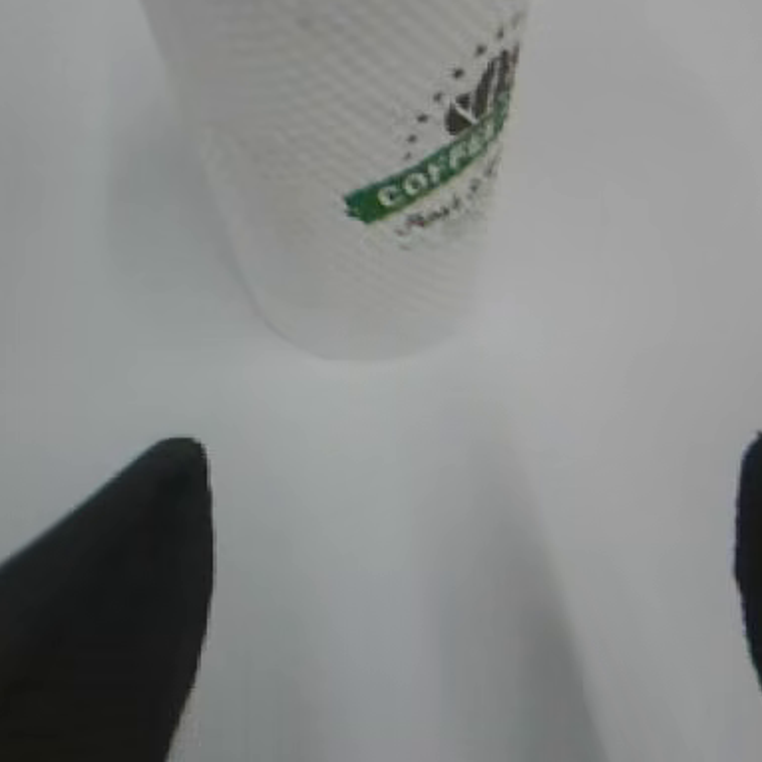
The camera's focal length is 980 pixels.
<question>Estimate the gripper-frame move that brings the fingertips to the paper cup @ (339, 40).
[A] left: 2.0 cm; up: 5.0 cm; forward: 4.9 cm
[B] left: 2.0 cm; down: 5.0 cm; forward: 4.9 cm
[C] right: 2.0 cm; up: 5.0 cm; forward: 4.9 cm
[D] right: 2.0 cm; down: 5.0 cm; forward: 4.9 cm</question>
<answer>[A]</answer>
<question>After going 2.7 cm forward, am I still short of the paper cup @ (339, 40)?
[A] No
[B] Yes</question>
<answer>[B]</answer>
